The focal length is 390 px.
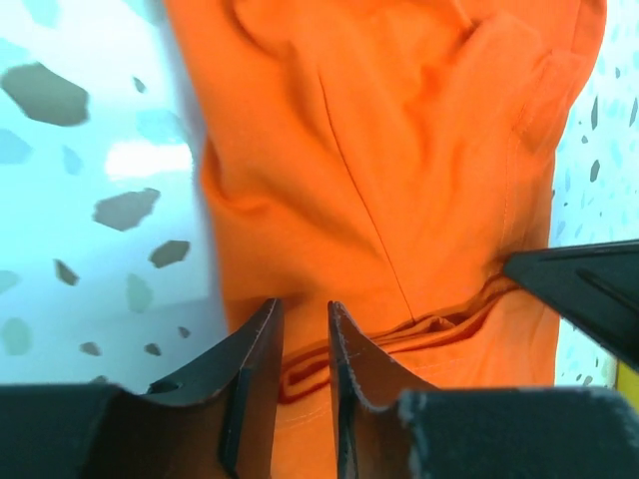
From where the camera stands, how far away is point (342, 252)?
0.543 ft

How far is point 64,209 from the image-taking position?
0.117 metres

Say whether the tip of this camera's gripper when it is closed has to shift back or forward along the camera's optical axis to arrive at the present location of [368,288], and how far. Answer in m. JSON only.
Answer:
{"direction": "forward", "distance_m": 0.027}

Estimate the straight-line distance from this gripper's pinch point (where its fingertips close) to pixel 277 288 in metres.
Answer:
0.014

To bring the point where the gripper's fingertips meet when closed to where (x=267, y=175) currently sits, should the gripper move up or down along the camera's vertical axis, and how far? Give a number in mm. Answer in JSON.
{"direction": "up", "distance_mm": 49}

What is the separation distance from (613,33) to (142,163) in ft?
1.145

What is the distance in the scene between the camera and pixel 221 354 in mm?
91

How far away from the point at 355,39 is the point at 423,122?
49 millimetres

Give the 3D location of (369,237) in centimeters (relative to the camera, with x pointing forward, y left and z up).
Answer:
(16.9, -1.9, 0.2)

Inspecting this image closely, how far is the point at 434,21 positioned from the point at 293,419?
18.9 cm

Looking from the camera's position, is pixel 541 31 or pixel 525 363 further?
pixel 525 363

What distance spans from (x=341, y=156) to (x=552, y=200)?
198 mm

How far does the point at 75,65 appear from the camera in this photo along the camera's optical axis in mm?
113

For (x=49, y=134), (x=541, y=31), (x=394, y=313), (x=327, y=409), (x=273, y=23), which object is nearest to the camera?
(x=327, y=409)

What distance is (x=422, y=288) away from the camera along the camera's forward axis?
194 millimetres

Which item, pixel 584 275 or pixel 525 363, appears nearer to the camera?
pixel 584 275

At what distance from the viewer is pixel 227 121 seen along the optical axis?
0.431ft

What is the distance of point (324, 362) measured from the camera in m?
0.086

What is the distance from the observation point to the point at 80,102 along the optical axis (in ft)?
0.379

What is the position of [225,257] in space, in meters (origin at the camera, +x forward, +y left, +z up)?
(0.143, 0.037, -0.006)

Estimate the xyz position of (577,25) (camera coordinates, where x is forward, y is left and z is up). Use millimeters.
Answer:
(225, -147, 127)

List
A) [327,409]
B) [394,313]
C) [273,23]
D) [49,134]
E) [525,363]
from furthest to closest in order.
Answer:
[525,363]
[394,313]
[273,23]
[49,134]
[327,409]

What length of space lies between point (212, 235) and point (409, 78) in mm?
112

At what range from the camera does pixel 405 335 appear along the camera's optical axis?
191mm

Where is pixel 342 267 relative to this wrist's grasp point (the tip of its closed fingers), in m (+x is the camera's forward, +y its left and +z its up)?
(0.018, -0.015, 0.014)

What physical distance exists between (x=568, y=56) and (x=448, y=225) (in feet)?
0.421

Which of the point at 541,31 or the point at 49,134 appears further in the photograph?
the point at 541,31
